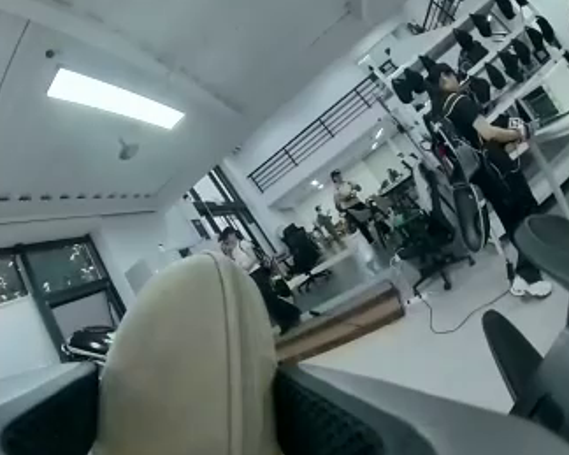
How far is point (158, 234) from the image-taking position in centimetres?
331.1

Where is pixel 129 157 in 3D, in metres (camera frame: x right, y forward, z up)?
(-1.201, 1.823, 0.587)

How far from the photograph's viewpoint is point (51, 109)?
124.3 centimetres

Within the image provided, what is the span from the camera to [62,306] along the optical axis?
6.113ft

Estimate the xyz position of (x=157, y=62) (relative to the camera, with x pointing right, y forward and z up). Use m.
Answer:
(-0.779, 1.488, 1.150)

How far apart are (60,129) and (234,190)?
454.9 centimetres

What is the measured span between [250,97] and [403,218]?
2127 mm

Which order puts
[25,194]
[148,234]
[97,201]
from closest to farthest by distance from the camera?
[25,194]
[97,201]
[148,234]

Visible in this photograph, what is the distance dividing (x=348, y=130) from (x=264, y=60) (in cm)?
378.1

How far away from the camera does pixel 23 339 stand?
4.609 feet

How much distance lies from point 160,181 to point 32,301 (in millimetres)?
2242

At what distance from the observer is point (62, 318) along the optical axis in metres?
1.805

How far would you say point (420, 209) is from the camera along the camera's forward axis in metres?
2.608

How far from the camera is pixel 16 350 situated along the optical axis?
1307mm

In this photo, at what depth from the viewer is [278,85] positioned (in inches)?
119.59

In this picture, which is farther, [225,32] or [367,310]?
[367,310]

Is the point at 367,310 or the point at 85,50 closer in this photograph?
the point at 85,50

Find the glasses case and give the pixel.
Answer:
[188,434]
